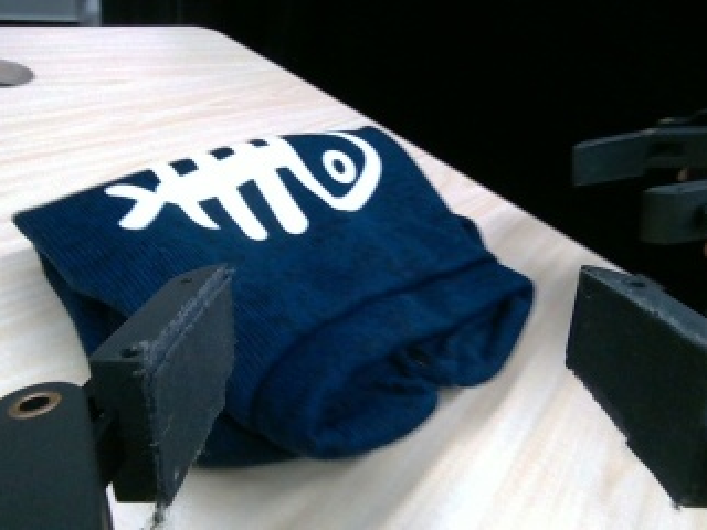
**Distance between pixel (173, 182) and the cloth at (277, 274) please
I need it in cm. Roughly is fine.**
7 centimetres

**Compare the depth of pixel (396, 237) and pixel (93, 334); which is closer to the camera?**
pixel (93, 334)

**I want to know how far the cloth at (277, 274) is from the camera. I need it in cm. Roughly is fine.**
19 centimetres

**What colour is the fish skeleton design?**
White

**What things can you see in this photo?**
Folded fabric item, table, black gripper fingers

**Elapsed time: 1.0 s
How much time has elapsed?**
The elapsed time is 1.0 s.

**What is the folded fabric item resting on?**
A light wood-grain table

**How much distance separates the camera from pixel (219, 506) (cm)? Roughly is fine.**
16 centimetres

